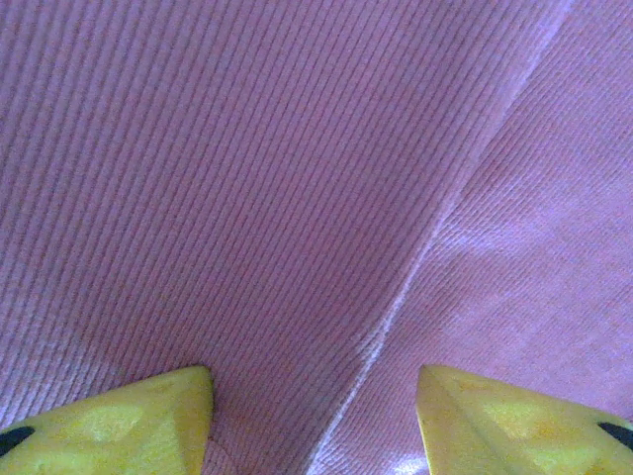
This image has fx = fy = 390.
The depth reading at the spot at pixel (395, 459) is 12 centimeters.
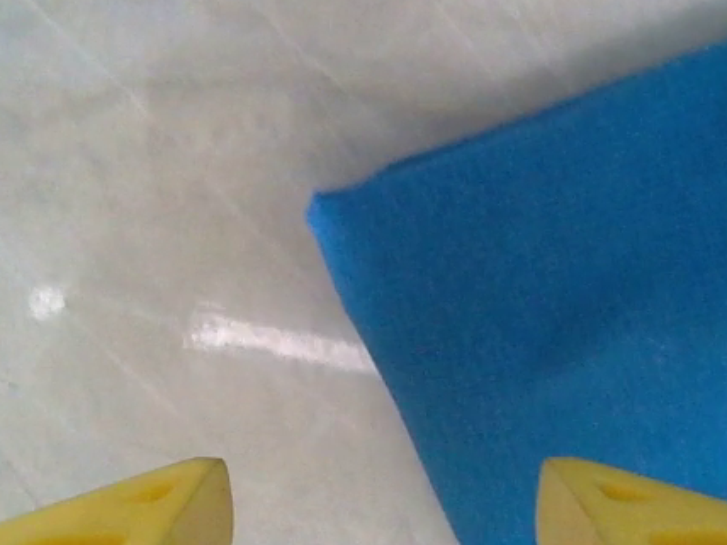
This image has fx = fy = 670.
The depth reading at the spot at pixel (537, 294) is 12 centimeters.
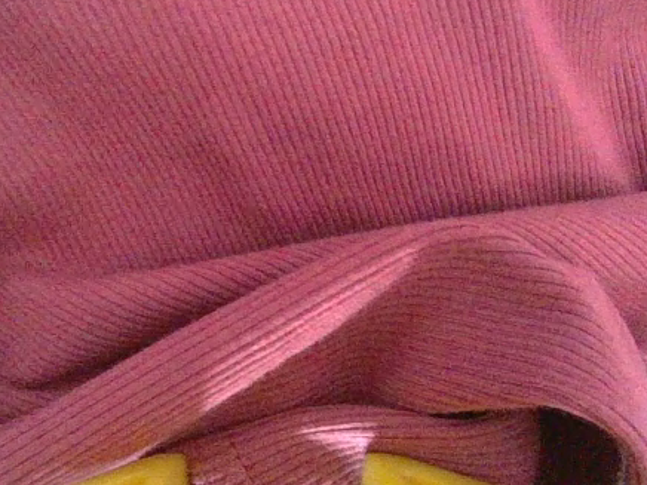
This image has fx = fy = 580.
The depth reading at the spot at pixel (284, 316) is 8 centimeters.
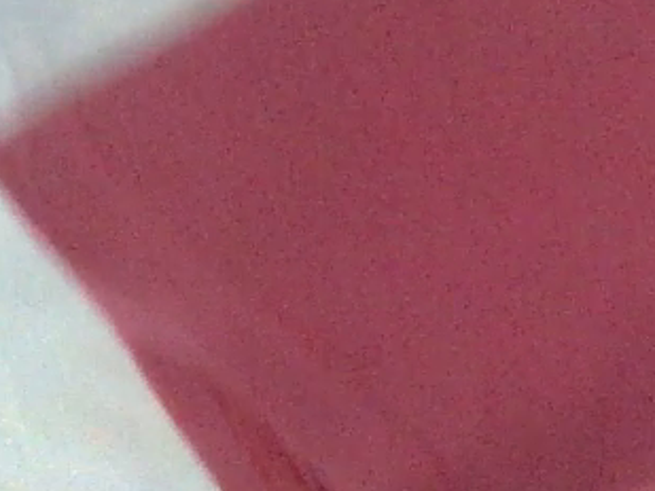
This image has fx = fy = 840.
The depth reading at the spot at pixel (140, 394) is 15 centimeters.
